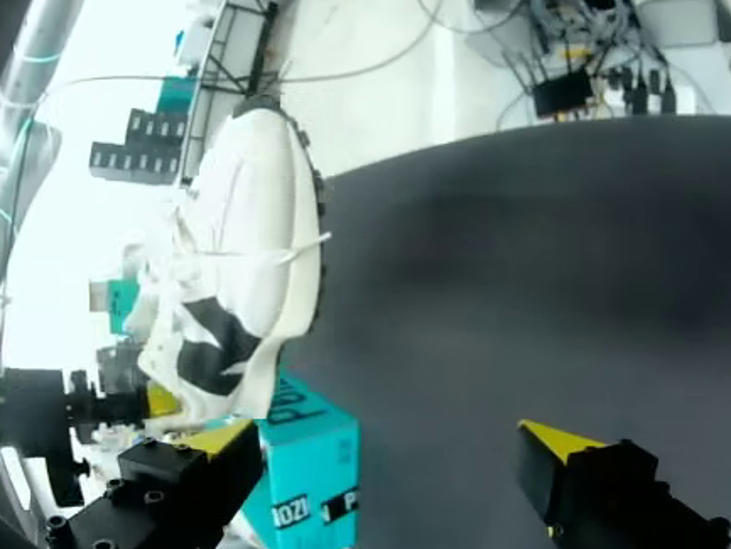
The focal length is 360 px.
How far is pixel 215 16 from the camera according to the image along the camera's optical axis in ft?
7.992

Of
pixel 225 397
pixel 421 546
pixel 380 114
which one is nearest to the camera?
pixel 225 397

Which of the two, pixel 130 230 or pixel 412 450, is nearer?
pixel 412 450

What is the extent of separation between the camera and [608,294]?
0.852ft

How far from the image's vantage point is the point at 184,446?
0.258 feet

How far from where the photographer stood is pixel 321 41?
2.271 metres

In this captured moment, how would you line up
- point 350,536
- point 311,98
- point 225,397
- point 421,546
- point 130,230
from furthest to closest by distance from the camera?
1. point 130,230
2. point 311,98
3. point 350,536
4. point 421,546
5. point 225,397

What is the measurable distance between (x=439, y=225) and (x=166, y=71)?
3.202 metres

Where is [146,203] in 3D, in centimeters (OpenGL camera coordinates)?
(-189.4, 62.7, -261.5)

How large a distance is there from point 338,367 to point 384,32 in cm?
192.4

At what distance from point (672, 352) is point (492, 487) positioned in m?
0.250

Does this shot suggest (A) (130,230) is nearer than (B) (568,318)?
No

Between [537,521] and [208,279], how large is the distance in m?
0.395

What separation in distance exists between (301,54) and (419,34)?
4.695 ft

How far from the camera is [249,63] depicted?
3.100 m

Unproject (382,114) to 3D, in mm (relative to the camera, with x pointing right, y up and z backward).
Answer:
(75, 812, -1677)

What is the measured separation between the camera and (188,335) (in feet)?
0.738

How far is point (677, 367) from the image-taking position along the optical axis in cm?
20.2

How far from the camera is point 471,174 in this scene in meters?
0.381

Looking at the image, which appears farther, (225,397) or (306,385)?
(306,385)

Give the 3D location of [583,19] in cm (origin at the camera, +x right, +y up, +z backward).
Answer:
(62.3, 77.6, -70.7)

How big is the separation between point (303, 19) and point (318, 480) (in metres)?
3.398

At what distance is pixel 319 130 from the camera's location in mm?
2158
